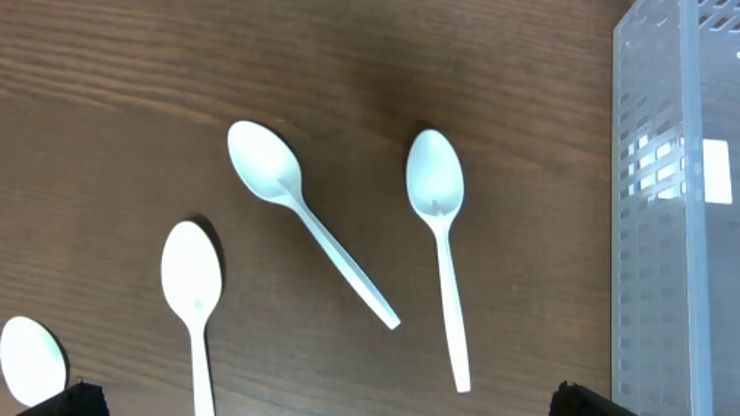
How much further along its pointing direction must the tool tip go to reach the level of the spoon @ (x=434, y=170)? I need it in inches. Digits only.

9.1

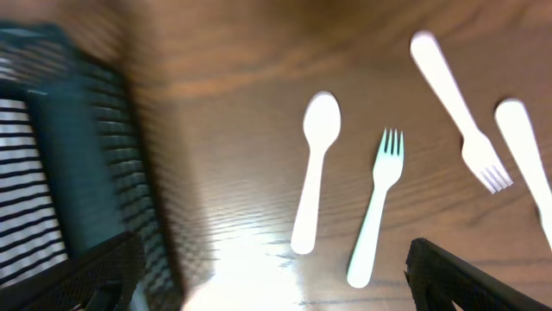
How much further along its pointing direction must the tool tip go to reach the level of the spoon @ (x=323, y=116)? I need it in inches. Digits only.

7.6

